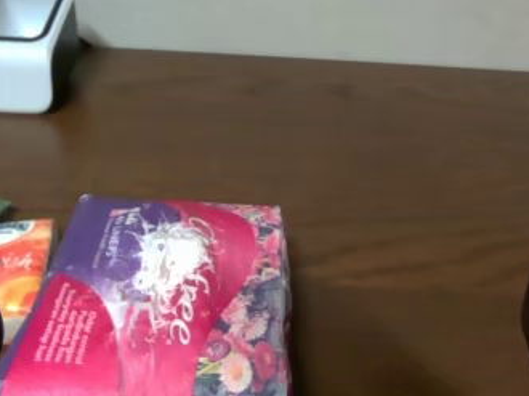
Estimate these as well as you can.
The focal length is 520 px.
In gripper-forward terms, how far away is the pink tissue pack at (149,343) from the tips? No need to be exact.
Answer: 85 millimetres
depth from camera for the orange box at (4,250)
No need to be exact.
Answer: 288 millimetres
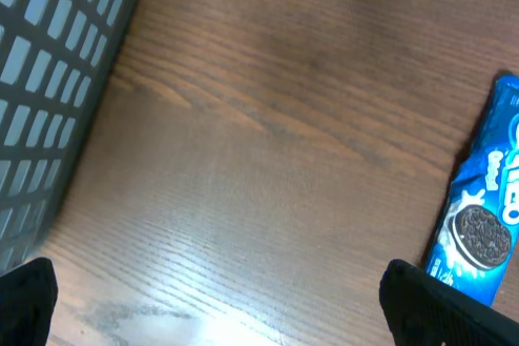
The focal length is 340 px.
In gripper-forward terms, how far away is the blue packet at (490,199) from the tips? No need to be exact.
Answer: 149 millimetres
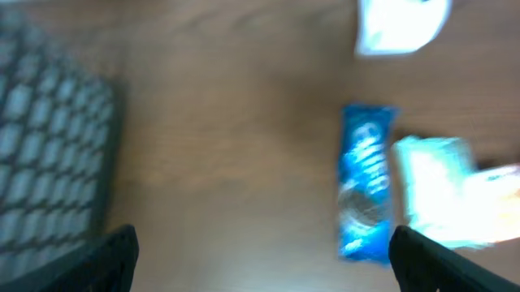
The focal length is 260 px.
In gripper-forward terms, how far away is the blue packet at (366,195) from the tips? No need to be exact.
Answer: 177 millimetres
